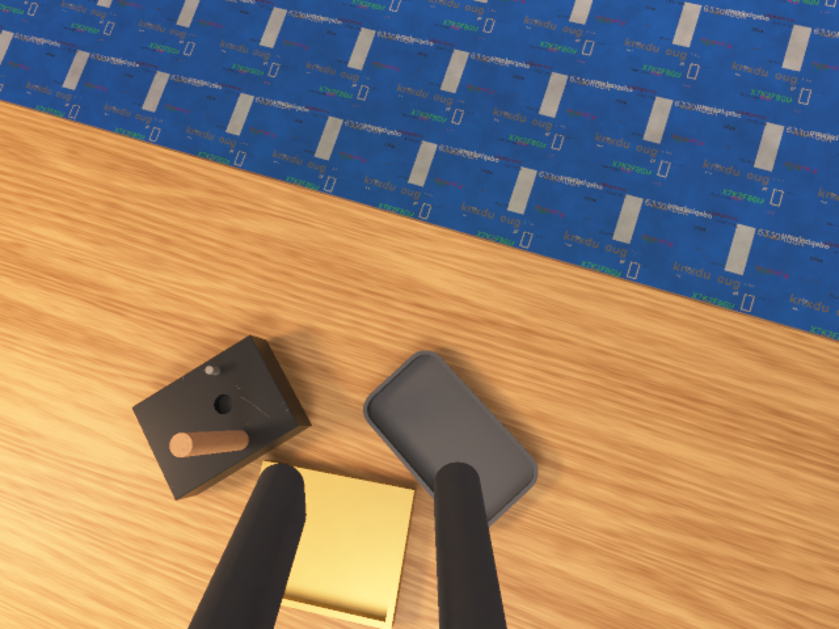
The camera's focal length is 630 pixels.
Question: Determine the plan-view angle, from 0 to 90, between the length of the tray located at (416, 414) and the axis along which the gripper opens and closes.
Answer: about 48°

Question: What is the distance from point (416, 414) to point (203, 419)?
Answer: about 0.13m

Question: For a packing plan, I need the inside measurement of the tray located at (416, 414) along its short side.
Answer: about 0.05m

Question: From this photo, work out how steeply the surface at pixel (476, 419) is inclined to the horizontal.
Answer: about 0°

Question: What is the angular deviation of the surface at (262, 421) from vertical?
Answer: about 90°

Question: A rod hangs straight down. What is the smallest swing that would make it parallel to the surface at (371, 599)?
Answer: about 90°

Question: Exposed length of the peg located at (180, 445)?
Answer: about 0.07m

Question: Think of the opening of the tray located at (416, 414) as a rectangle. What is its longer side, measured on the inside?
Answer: about 0.10m

